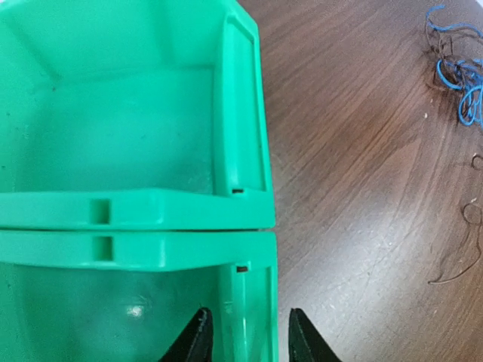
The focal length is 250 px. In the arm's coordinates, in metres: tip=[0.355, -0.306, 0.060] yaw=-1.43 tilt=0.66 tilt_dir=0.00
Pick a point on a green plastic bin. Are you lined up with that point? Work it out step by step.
Green plastic bin: at (133, 128)
Spot straight below the gripper: (250, 320)
Offset right in the image ≈ -0.069 m
Offset up in the image ≈ 0.099 m
Image right, in the arm's axes = (cos(yaw), sin(yaw)) = (cos(-1.43), sin(-1.43)) = (0.140, -0.990)
Image up, in the arm's axes = (-sin(yaw), cos(yaw)) = (0.990, 0.140)
Move = offset right × image right + offset up × image up = -0.069 × (0.140, -0.990) + 0.099 × (0.990, 0.140) = (0.088, 0.082) m
New position = tip + move = (0.355, -0.306) + (0.088, 0.082) = (0.443, -0.224) m
Length of the move = √(0.088² + 0.082²) = 0.120 m
Lined up (within 0.02 m)? 0.120 ≥ 0.02, so no
